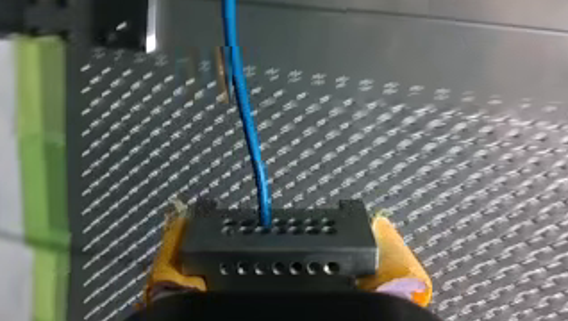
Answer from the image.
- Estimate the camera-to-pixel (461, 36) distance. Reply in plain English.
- Somewhere near 41.7 cm.
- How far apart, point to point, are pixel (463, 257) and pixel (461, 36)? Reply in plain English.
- About 18.8 cm apart.
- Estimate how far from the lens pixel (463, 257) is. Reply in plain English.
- The camera is 47.0 cm from pixel (463, 257).
